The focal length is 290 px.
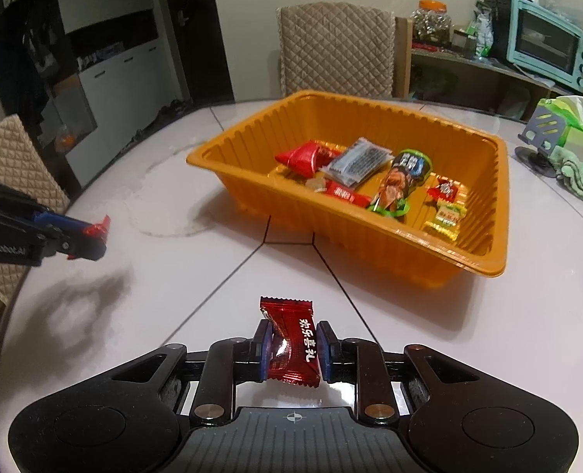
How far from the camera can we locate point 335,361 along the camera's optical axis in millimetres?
90

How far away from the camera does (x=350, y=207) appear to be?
0.186 metres

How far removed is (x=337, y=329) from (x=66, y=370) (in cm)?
24.6

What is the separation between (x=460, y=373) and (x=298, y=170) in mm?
270

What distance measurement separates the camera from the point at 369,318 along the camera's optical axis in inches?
7.94

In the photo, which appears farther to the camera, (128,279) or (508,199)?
(128,279)

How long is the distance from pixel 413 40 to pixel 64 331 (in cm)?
125.1

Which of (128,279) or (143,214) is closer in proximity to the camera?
(128,279)

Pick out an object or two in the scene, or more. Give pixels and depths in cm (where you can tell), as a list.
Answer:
- orange tray (255,176): 22.0 cm
- dark red candy packet (292,343): 12.9 cm
- oven (546,40)
- tissue pack (569,121)

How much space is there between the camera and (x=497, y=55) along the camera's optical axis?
763mm

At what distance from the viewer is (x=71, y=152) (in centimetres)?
157.1

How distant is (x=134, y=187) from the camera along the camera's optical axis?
37.0cm

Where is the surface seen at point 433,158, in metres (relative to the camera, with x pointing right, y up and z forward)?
(0.167, 0.095, 0.306)

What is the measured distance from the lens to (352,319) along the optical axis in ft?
0.667

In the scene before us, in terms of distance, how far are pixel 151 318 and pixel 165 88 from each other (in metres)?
3.085

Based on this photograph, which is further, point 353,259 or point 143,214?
point 143,214

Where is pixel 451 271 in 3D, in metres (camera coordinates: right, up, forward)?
(0.114, -0.024, 0.184)

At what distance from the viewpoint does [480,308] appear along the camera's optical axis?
0.633 ft
